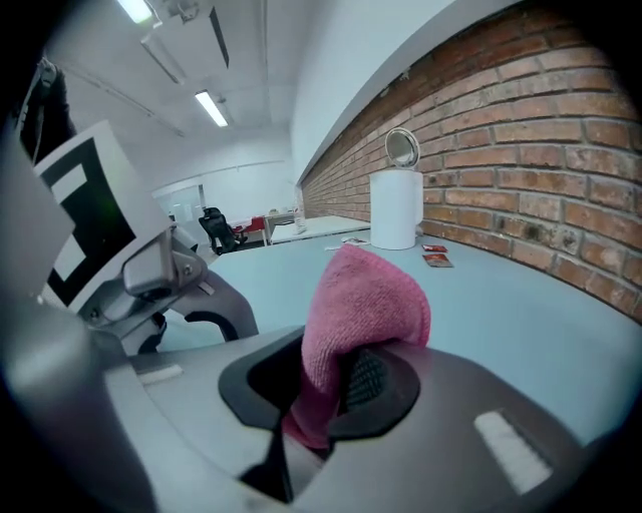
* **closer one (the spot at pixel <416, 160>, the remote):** Not visible
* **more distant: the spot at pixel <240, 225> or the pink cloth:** spot at pixel <240, 225>
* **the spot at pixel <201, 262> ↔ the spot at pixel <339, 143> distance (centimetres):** 137.1
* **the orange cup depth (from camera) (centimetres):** Orange cup not found
